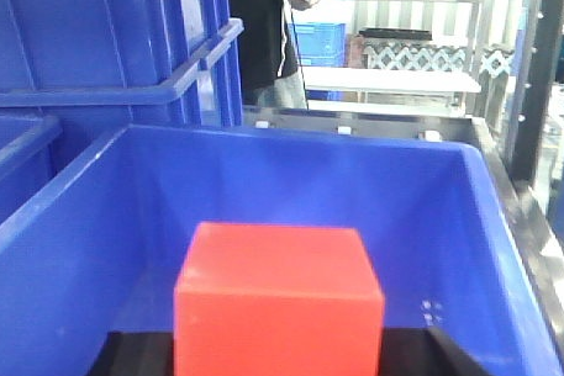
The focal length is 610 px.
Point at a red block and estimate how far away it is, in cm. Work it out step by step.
Pixel: (279, 327)
Edge pixels: (173, 340), (381, 348)
Apparent span = sqrt((381 - 173)^2 + (348 - 340)^2) = 208 px
Actual span: about 3.6 cm
Distance = focal length * actual span / apparent span = 610 * 3.6 / 208 = 10.6 cm
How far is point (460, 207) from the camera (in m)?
0.53
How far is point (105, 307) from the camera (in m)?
0.57
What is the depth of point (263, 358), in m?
0.11
